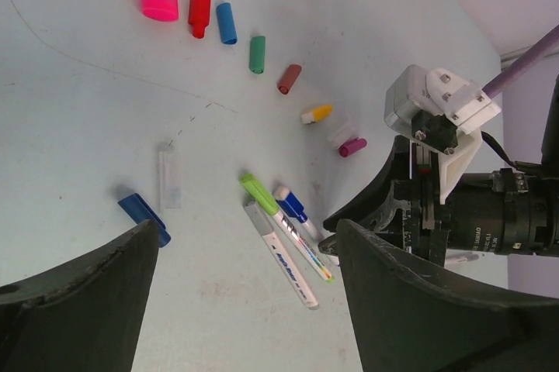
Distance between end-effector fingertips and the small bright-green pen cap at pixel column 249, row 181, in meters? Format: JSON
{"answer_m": 0.123}

